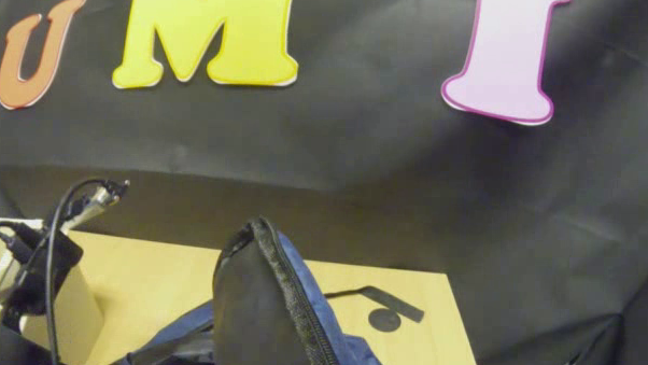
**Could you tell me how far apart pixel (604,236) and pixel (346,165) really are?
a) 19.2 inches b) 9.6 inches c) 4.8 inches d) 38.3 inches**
a

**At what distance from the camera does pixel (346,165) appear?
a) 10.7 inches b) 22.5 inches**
b

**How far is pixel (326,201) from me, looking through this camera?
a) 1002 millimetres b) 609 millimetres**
b

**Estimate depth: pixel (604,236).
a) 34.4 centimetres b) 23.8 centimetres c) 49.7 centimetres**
c

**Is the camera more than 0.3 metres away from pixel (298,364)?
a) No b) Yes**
a

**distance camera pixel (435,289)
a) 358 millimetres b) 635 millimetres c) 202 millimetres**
b

